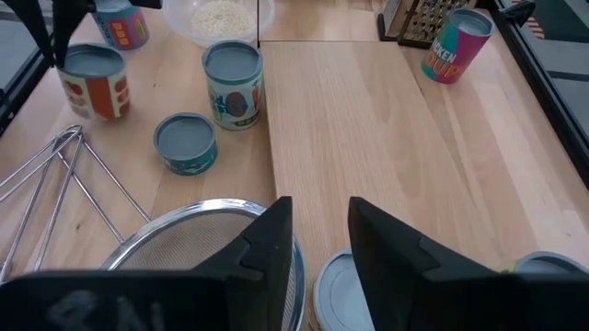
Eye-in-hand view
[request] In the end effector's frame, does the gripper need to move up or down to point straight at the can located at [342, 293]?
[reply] It's down in the gripper's frame.
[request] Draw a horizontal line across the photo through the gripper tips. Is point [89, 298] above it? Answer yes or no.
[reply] No.
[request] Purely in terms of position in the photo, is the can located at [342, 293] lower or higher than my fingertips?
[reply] In the photo, the can located at [342, 293] appears lower than the fingertips.
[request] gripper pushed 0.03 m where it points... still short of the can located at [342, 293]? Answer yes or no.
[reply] yes
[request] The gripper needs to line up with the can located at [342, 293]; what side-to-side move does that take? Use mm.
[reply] Roughly 22 mm right.
